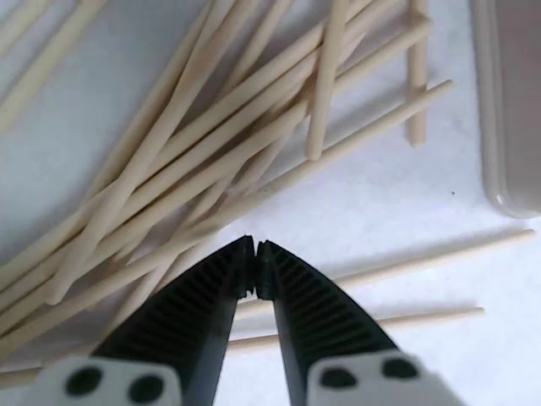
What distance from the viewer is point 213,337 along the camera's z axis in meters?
0.092

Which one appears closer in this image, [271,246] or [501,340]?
[271,246]

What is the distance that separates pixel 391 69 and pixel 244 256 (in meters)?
0.087

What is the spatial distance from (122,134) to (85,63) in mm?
25

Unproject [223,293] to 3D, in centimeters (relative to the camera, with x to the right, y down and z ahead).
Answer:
(-1.5, 2.5, 10.4)

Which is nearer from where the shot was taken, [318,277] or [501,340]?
[318,277]

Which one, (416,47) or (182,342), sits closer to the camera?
(182,342)

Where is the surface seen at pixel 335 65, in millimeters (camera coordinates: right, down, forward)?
(19, -45, 126)

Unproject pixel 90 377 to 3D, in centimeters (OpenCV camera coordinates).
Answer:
(-3.5, 3.3, 7.2)

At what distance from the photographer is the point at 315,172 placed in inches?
5.44

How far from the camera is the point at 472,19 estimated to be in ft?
0.472

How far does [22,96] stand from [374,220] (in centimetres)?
12.9

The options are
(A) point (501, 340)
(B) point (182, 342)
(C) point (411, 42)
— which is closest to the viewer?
(B) point (182, 342)

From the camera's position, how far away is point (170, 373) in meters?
0.073

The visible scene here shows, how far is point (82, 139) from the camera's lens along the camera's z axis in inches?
4.99

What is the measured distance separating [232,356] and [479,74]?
14.5 cm

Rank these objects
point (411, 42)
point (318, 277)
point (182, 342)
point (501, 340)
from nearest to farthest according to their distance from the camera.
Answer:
point (182, 342), point (318, 277), point (411, 42), point (501, 340)

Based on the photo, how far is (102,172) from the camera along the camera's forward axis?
12.6 cm

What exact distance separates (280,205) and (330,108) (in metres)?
0.040

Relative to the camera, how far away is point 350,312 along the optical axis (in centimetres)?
9.8

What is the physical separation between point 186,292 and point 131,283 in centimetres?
4.5

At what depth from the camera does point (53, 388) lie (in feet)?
0.225

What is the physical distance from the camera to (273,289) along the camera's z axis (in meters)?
0.116
